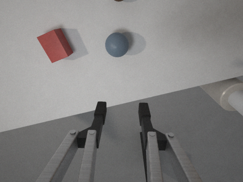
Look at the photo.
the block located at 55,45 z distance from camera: 14 inches
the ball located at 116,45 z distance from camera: 13 inches
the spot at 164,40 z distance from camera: 15 inches
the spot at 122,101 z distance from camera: 18 inches
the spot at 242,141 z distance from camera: 69 inches
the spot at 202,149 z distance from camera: 72 inches
